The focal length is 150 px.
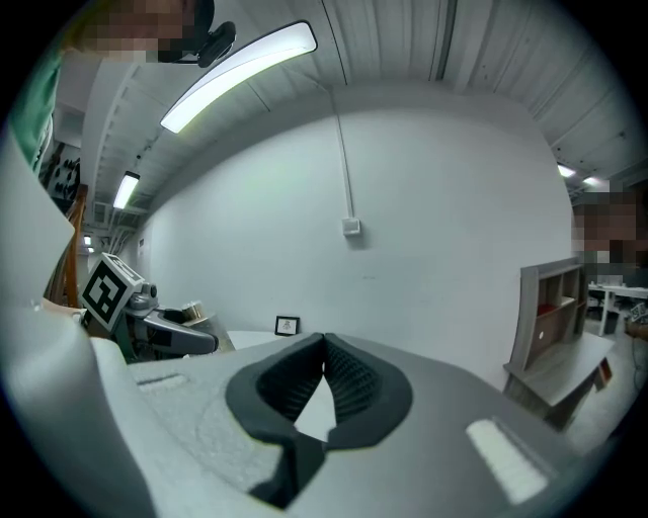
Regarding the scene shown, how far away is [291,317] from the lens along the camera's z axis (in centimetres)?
86.6

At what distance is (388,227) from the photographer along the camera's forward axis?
2.440 feet

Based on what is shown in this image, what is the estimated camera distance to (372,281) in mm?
754

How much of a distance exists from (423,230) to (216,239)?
4.765ft

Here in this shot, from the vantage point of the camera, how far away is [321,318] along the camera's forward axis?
81.8cm

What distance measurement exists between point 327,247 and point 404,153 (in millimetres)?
717

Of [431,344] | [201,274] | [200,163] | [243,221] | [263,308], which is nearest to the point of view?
[431,344]

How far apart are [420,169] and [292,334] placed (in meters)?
1.192

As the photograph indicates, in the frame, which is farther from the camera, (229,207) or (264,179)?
(229,207)

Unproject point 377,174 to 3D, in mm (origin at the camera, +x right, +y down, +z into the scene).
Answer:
(291, -468, 768)

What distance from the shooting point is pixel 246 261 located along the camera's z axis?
0.987 m

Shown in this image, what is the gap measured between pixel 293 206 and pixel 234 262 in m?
0.593

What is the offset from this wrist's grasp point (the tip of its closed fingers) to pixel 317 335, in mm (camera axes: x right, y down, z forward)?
(1, 6, 2)

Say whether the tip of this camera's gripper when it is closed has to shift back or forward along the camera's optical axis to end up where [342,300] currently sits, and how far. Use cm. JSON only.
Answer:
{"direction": "forward", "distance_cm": 68.5}

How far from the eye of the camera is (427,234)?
27.00 inches

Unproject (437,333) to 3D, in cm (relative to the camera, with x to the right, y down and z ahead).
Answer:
(58.7, 39.2, 64.2)

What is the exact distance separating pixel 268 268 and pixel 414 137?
48.45 inches

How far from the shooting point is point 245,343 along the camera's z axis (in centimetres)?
74.4

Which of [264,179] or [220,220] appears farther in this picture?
[220,220]

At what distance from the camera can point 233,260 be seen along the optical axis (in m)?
1.024

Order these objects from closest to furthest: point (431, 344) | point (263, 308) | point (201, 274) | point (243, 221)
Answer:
point (431, 344) → point (263, 308) → point (243, 221) → point (201, 274)

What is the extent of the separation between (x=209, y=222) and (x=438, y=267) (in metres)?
1.704

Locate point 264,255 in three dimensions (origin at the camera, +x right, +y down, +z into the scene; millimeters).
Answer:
(-388, -17, 944)

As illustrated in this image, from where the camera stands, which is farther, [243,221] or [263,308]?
[243,221]

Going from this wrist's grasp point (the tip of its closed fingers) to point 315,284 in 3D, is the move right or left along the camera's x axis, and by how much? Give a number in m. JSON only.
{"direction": "left", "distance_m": 0.047}

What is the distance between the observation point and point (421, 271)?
688 millimetres

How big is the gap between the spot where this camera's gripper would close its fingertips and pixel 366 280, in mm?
694
